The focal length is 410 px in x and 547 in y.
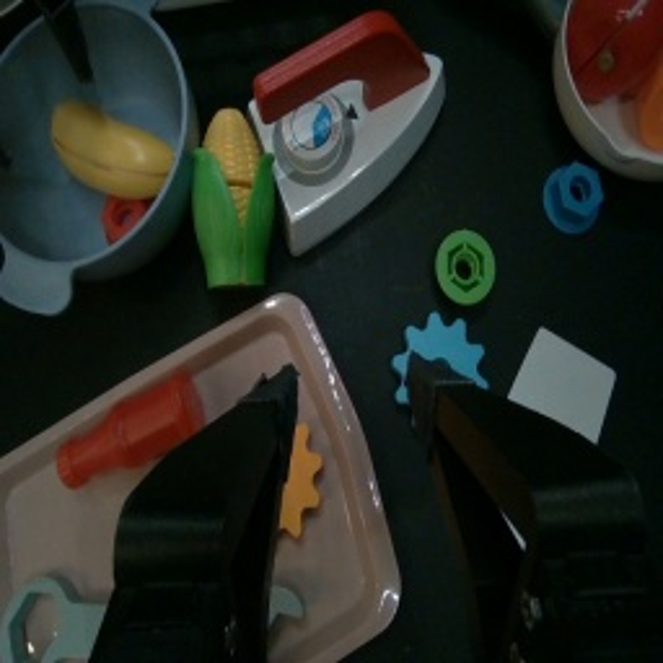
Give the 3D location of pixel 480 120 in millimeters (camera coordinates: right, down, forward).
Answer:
(99, -106, 269)

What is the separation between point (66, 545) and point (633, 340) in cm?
33.7

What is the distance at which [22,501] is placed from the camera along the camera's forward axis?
0.229 m

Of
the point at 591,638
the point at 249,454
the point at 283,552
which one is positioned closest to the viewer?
the point at 591,638

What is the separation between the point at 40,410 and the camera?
23.9cm

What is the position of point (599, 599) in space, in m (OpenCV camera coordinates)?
(0.044, 0.033, 0.066)

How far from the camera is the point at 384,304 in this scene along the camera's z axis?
245mm

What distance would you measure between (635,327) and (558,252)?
0.055 m

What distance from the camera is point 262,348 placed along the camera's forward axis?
0.239m

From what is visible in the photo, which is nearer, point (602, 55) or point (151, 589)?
point (151, 589)

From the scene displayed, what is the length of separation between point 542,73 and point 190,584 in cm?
30.9

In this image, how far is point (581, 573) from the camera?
0.069 metres

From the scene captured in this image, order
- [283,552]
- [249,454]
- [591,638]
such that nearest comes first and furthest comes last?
[591,638] → [249,454] → [283,552]

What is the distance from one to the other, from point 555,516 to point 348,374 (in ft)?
0.558

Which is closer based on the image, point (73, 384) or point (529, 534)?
point (529, 534)

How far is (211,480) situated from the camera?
7.9 centimetres

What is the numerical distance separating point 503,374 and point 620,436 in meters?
0.069

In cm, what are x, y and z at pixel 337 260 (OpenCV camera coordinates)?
(0.4, -3.4, 25.2)

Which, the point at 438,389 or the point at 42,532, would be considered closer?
the point at 438,389

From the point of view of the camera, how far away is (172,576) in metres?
0.070

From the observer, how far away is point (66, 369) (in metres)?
0.243

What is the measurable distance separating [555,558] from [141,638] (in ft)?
0.231

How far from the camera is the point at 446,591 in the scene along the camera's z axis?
21.5cm
